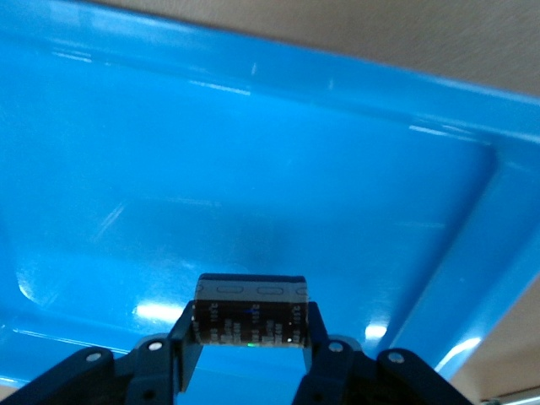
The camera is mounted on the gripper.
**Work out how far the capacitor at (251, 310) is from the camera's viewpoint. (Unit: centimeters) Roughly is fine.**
approximately 14 cm

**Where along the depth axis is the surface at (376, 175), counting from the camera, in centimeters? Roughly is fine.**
approximately 16 cm

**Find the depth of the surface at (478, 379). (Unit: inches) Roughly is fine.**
approximately 10 in

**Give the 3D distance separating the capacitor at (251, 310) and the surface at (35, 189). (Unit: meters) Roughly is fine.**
approximately 0.14 m

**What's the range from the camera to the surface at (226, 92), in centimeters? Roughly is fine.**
approximately 15 cm

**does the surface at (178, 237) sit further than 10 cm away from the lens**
yes

